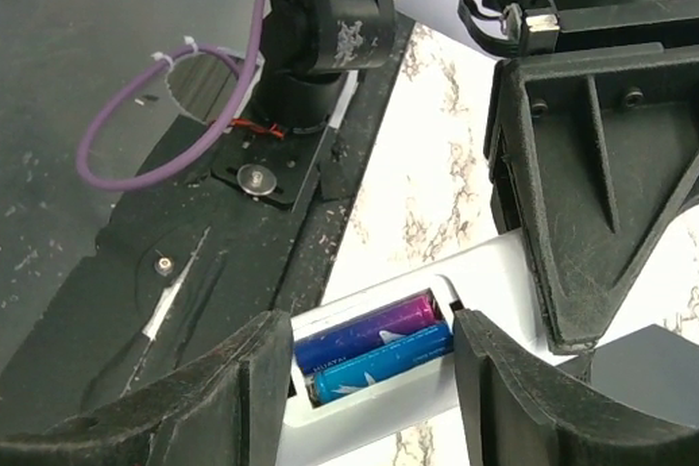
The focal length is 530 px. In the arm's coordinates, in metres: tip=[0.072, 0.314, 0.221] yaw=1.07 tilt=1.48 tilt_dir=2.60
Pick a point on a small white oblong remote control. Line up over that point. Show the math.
Small white oblong remote control: pixel (352, 434)
Spot straight below the gripper: (363, 334)
Gap right in the image ≈ 0.002 m
Gap up in the image ≈ -0.025 m
Image right, in the arm's axes = (cos(yaw), sin(yaw)) = (cos(1.07), sin(1.07)) = (0.480, 0.877)
Image up, in the arm's axes = (-sin(yaw), cos(yaw)) = (-0.877, 0.480)
Move = gap right * image right + gap up * image up = 0.002 * (0.480, 0.877) + (-0.025) * (-0.877, 0.480) = (0.023, -0.010) m
Target = tip + move = (0.072, 0.314) + (0.023, -0.010) = (0.095, 0.304) m
Distance to move = sqrt(0.023^2 + (-0.010)^2) = 0.025 m
Already lined up (within 0.02 m)? 0.025 >= 0.02, so no
